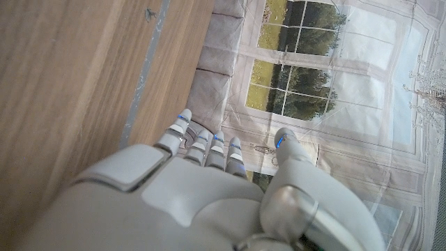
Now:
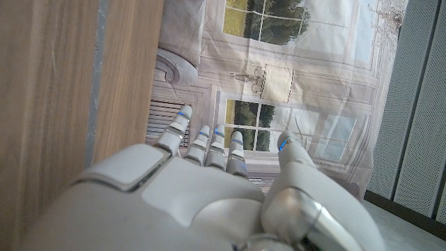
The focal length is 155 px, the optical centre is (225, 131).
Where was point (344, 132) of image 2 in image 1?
[387, 223]
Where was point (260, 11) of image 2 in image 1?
[284, 88]
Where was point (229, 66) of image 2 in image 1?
[249, 137]
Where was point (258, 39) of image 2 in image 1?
[280, 113]
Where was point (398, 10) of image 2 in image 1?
[441, 89]
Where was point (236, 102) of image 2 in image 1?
[255, 174]
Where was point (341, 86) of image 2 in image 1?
[377, 169]
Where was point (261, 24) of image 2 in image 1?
[284, 99]
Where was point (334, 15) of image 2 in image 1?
[365, 96]
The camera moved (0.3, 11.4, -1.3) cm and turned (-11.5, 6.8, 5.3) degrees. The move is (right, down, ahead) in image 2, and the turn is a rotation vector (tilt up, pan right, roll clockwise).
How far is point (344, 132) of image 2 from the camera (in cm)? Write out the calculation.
Match in image 1: (387, 223)
Lens distortion: small, but non-square pixels can throw off triangulation
Depth by eye ≈ 60.3 cm
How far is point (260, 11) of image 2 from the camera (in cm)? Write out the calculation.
Match in image 1: (284, 88)
Lens distortion: small, but non-square pixels can throw off triangulation
Depth by eye ≈ 50.6 cm
